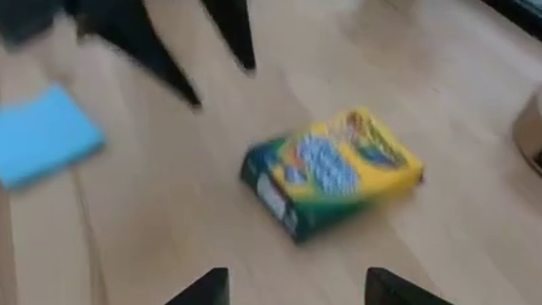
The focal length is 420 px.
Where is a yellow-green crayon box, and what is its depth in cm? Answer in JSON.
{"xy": [319, 172], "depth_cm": 27.3}
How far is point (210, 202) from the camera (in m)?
0.285
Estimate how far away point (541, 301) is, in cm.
25.5
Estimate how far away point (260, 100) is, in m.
0.358
